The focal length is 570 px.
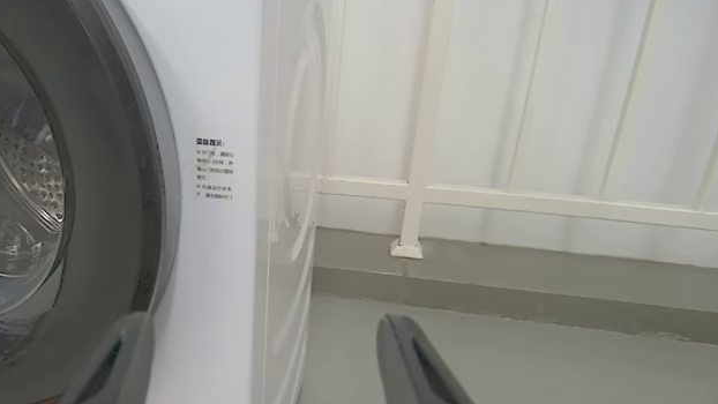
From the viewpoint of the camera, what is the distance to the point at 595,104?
1310 millimetres

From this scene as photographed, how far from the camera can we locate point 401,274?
1260 millimetres

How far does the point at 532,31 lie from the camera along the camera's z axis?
4.154ft

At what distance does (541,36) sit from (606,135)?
266 mm

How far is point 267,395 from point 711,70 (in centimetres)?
117.7

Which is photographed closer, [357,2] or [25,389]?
[25,389]

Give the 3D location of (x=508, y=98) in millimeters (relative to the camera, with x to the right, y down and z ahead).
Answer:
(315, -221, 1310)

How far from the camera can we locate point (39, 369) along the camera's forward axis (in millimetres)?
438

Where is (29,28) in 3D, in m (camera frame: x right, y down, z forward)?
(-0.227, -0.123, 0.362)

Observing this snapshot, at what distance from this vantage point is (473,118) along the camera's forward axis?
132.4cm

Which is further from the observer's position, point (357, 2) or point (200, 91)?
point (357, 2)

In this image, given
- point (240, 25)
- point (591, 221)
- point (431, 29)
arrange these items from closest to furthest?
point (240, 25)
point (431, 29)
point (591, 221)

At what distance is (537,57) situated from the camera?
49.46 inches

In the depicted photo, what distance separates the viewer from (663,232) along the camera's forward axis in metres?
1.44

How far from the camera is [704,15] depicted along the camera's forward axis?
4.129 ft

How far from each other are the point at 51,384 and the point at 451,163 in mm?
1059

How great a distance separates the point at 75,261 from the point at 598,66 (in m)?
1.17

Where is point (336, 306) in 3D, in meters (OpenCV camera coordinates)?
(-0.048, 0.224, 1.210)

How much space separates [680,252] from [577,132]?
404mm

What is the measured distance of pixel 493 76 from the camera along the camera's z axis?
1297 mm

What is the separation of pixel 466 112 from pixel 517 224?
0.31 meters

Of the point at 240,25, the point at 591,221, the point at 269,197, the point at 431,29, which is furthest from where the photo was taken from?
the point at 591,221

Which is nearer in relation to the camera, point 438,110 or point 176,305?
point 176,305
